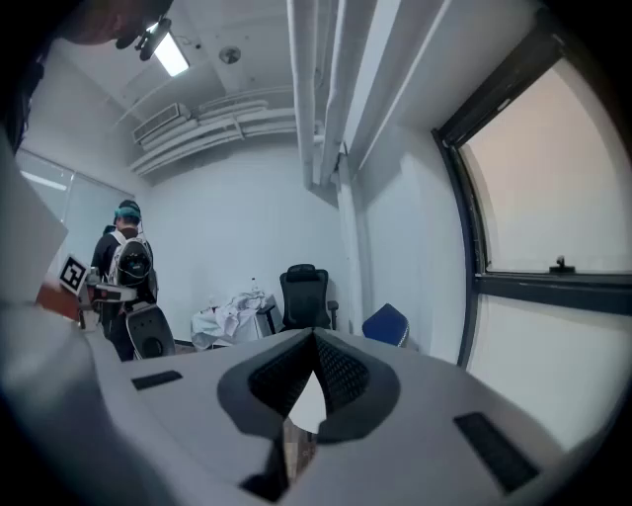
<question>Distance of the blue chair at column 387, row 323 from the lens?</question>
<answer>65.1 cm</answer>
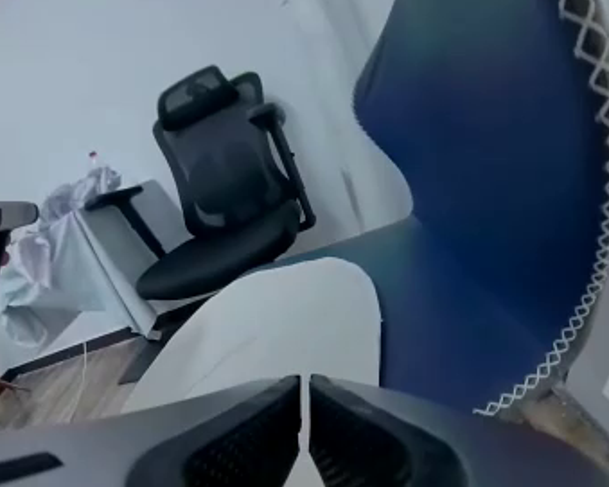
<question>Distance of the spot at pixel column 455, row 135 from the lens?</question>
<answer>23.7 cm</answer>
